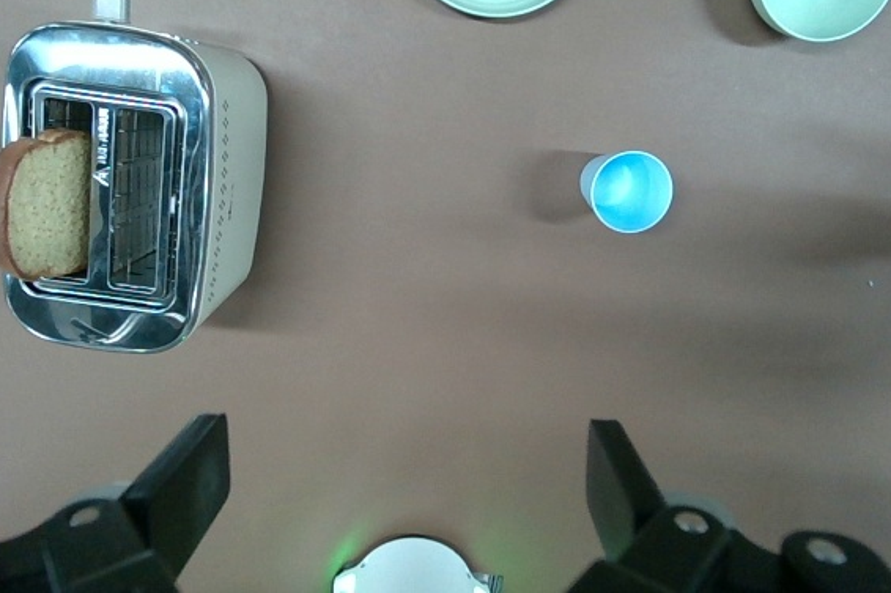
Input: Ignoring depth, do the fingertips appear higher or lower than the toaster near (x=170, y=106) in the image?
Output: The fingertips are lower in the image.
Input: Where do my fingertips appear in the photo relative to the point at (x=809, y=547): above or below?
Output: In the photo, the fingertips are above the point at (x=809, y=547).
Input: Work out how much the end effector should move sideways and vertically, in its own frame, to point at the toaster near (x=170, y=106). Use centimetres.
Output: Move the gripper 19.2 centimetres to the left and 12.2 centimetres up.
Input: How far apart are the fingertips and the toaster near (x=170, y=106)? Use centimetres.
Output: About 36.9 centimetres straight-line.
